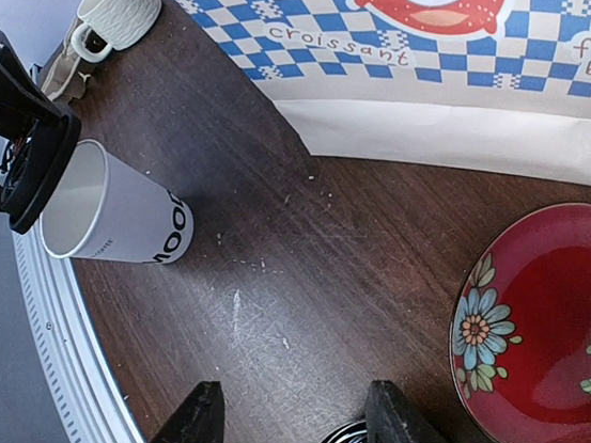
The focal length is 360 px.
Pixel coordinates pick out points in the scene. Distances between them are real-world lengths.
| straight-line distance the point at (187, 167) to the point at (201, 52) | 14 centimetres. |
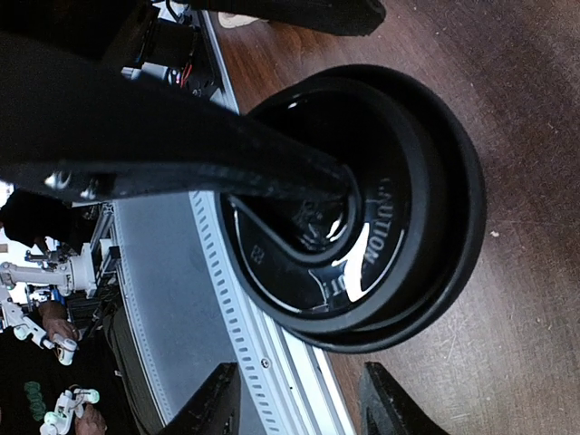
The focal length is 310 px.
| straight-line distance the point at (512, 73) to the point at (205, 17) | 39 centimetres. |
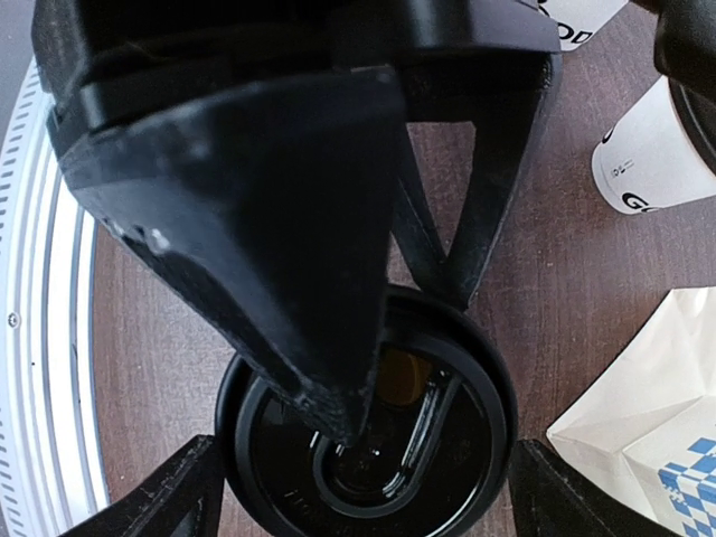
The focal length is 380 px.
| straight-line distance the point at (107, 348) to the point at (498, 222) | 23 centimetres. |
